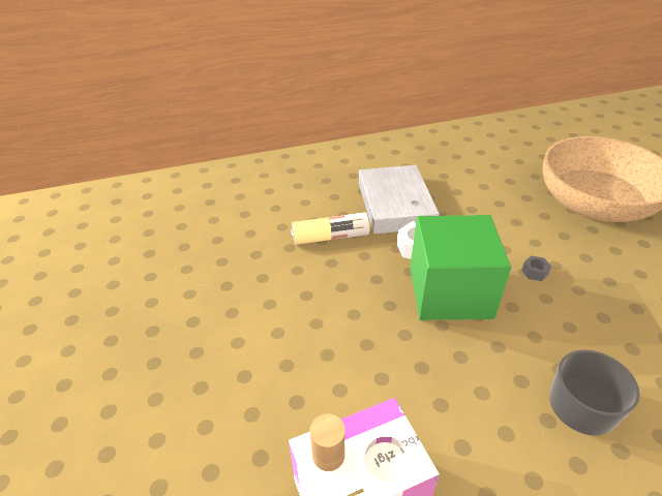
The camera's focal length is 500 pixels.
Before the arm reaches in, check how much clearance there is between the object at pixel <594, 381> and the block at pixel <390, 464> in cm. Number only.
10.8
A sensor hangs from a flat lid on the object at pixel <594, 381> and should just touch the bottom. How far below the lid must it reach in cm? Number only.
2.7
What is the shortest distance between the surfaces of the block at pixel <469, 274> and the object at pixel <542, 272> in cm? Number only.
3.7
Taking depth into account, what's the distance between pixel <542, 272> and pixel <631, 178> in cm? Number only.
19.8
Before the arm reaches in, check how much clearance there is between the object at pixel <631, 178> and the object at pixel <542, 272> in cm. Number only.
7.7
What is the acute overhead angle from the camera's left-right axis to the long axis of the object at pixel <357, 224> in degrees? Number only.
11
